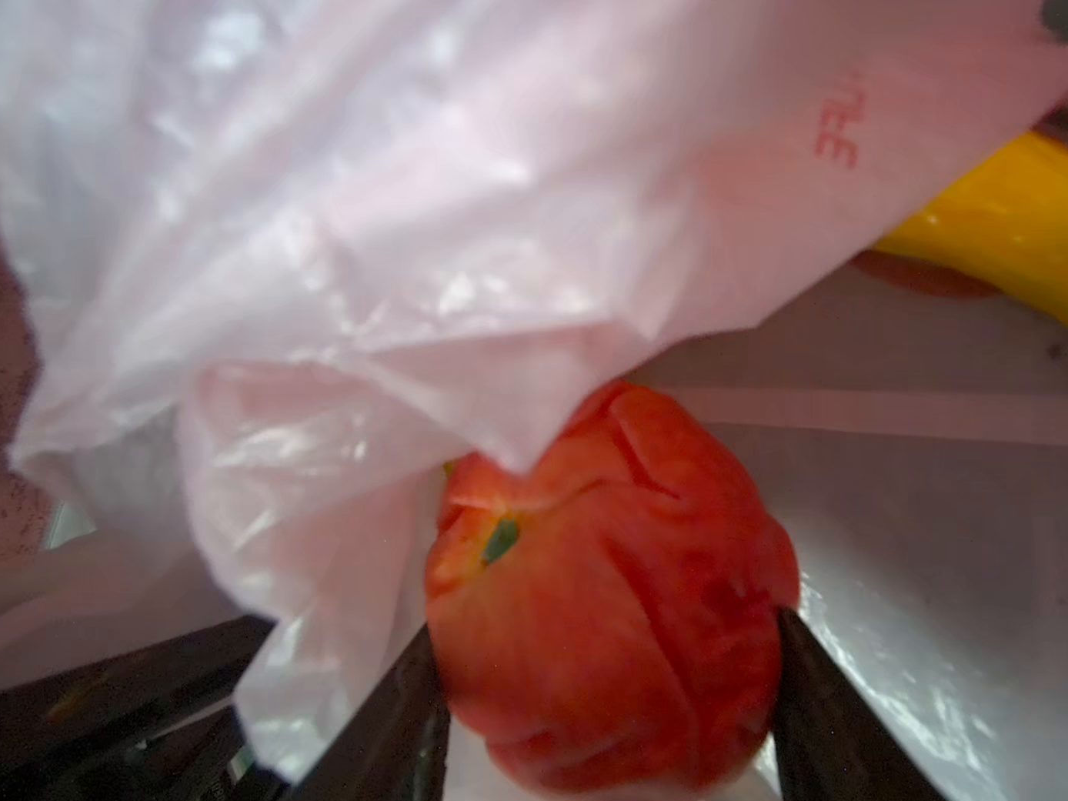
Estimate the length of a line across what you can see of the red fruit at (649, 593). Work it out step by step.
Physical size ≈ 5.7 cm
Edge pixels: (446, 696), (782, 527)
Size in pixels = √((782 − 446)² + (696 − 527)²) = 376 px
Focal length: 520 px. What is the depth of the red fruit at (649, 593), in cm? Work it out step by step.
Distance from the camera = focal length × physical size / size in pixels = 520 × 5.7 / 376 = 7.9 cm
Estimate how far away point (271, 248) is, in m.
0.047
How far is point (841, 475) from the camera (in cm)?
12.8
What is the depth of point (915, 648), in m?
0.118
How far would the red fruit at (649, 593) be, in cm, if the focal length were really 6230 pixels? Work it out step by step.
Distance from the camera = focal length × physical size / size in pixels = 6230 × 5.7 / 376 = 94.4 cm
